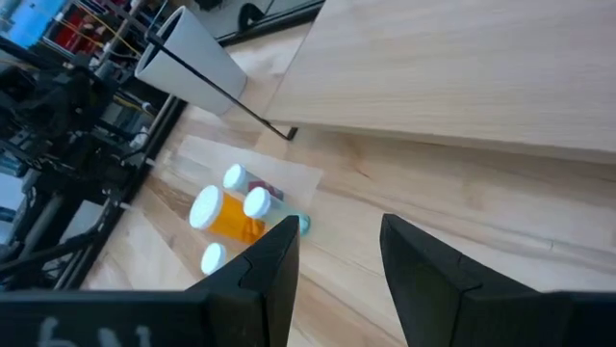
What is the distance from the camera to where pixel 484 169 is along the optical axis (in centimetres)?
20.9

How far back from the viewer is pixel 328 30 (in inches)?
13.29

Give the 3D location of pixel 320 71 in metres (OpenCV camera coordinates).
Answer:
(0.009, -0.103, 0.311)

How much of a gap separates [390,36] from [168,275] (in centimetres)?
39.3

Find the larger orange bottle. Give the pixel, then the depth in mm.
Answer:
(226, 214), 296 mm

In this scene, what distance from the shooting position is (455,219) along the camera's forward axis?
20.6 centimetres

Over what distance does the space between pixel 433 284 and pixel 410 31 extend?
0.770 ft

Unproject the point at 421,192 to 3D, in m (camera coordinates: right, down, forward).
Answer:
(0.082, 0.013, 0.232)

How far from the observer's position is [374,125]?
230 mm

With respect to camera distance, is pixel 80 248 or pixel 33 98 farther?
pixel 80 248

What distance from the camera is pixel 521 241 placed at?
0.176 metres

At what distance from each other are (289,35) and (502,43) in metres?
0.390

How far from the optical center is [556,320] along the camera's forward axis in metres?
0.038

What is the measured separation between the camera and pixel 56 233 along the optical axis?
2.932ft

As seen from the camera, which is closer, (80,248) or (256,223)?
(256,223)

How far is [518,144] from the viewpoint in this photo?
161mm

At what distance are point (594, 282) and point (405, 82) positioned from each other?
0.159m

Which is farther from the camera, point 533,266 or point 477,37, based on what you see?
point 477,37
